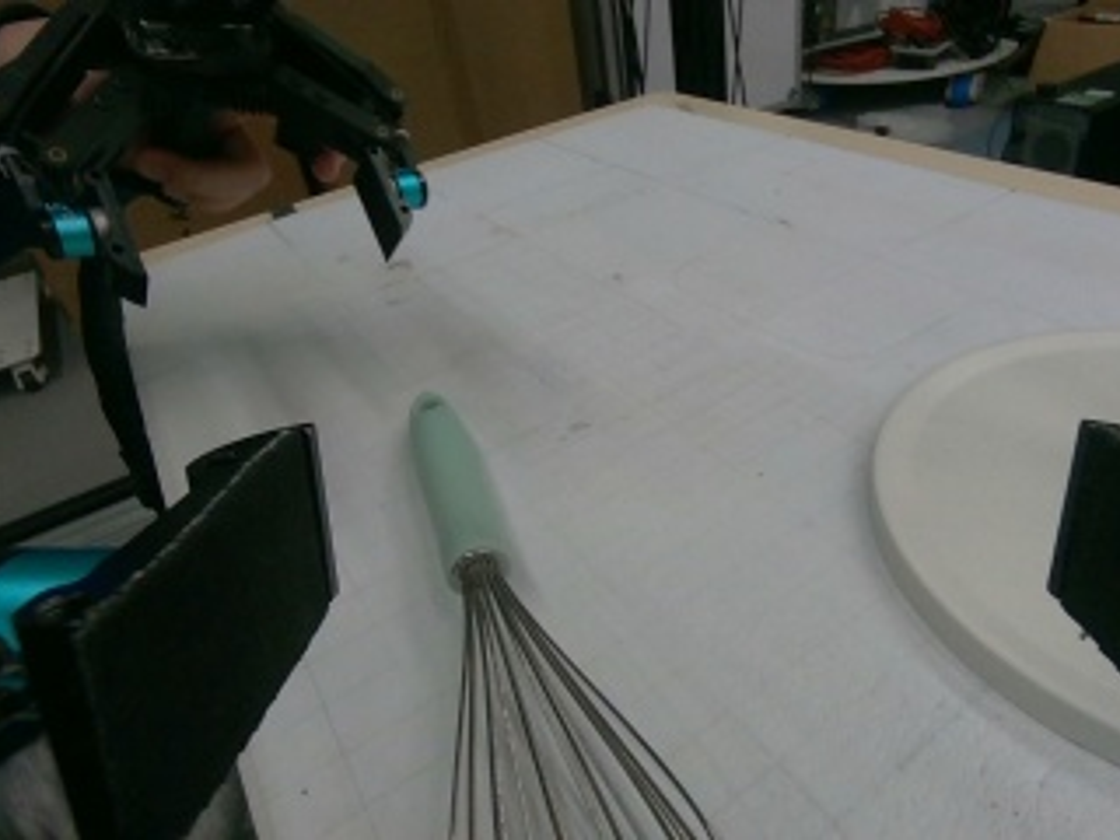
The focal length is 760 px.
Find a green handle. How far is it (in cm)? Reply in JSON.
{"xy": [467, 516], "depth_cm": 25.5}
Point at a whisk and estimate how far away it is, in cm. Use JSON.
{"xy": [561, 771], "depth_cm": 20.4}
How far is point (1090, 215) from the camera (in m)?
0.44
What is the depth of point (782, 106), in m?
2.66
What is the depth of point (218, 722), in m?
0.07
